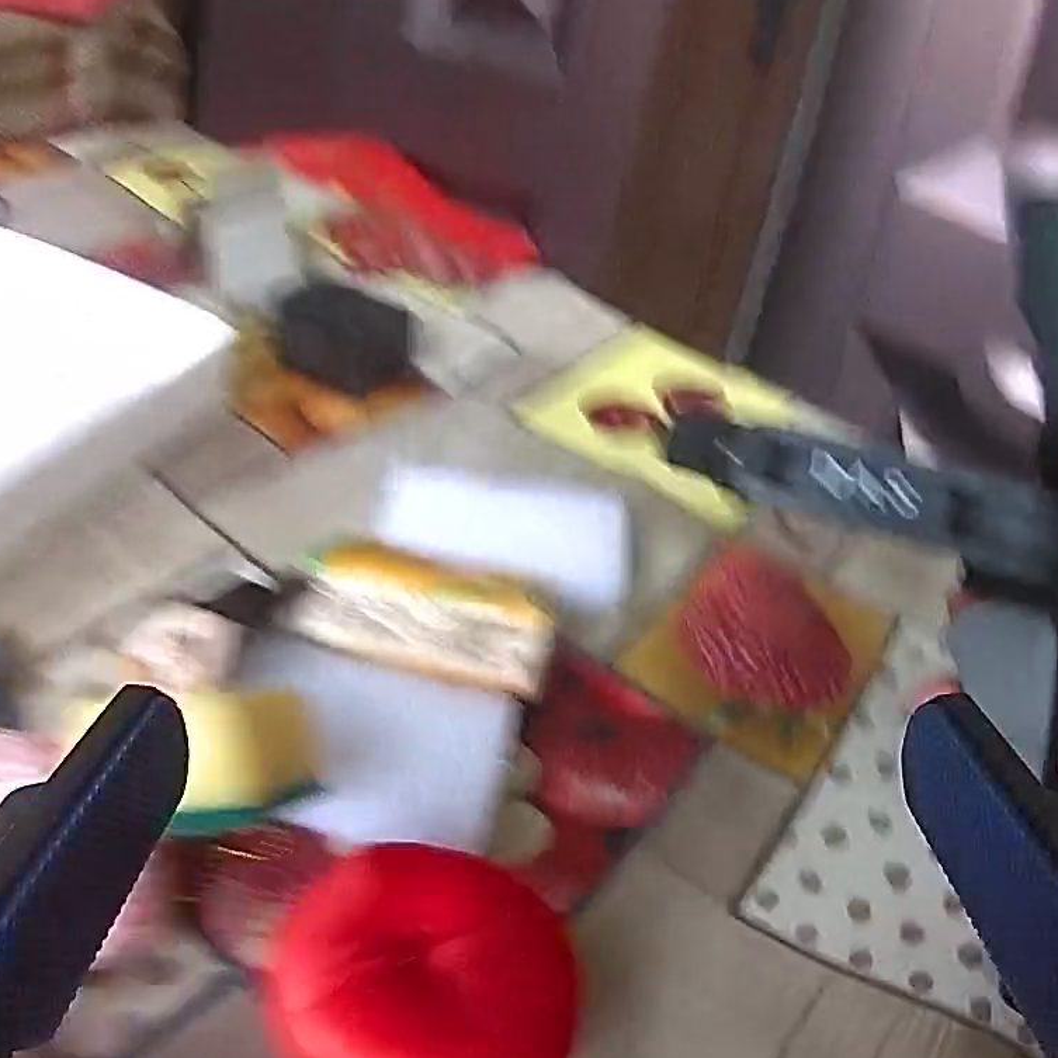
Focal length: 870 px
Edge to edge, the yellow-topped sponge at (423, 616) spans 3.5 cm.
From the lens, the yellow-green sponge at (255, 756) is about 18.4 cm away.
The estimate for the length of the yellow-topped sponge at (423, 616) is 7.9 cm.
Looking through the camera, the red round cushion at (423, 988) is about 15.7 cm away.
